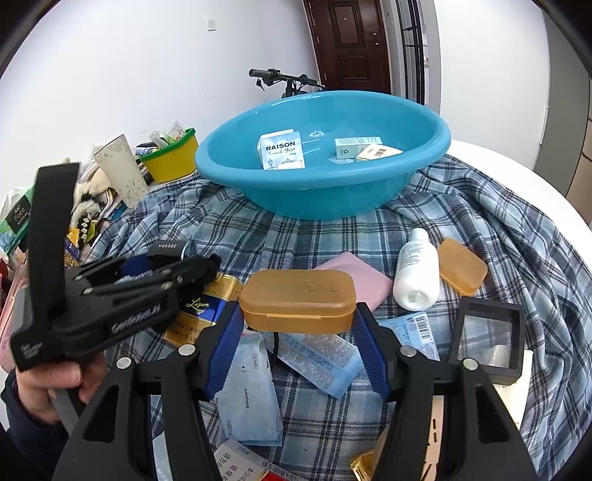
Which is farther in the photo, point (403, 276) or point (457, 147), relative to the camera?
point (457, 147)

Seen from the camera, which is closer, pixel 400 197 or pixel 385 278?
pixel 385 278

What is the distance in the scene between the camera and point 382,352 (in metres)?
0.072

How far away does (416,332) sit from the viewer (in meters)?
0.144

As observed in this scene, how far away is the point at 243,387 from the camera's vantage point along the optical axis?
13.5cm

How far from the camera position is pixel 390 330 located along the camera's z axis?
3.34 inches

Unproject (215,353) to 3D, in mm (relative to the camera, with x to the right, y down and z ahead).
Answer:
(-29, 39, 73)

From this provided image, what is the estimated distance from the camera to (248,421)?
0.407ft

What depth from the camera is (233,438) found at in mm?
119

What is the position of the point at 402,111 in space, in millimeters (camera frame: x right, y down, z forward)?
(175, -221, 292)

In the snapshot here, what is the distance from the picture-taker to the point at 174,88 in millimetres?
705

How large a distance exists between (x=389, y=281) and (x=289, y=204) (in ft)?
0.420

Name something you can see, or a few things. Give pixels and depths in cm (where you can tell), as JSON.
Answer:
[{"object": "white bottle", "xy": [416, 273], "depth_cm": 15.3}, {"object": "black frame box", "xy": [488, 337]}, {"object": "yellow tub", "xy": [172, 159], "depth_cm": 42.3}, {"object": "blue plastic basin", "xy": [332, 192], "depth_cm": 20.6}, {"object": "amber translucent case", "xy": [298, 296], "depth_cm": 11.2}, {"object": "pink cloth", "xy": [366, 276], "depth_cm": 18.1}]

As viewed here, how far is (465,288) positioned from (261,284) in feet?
0.600

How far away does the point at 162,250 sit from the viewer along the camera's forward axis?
187 millimetres

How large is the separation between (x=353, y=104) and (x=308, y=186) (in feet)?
1.008

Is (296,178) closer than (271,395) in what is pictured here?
No

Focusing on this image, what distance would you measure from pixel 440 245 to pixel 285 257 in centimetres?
16.3
